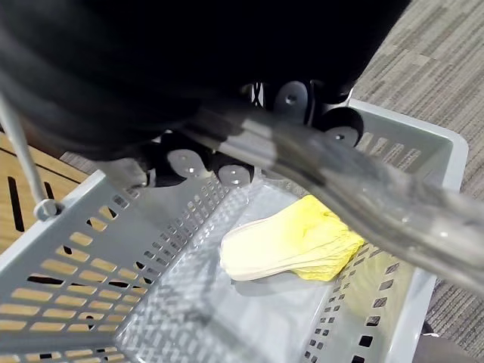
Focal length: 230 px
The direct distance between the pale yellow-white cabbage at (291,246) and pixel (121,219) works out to 19.9 cm.
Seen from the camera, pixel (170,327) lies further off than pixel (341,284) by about 4.9 cm.
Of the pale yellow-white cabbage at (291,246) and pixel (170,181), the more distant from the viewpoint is the pale yellow-white cabbage at (291,246).
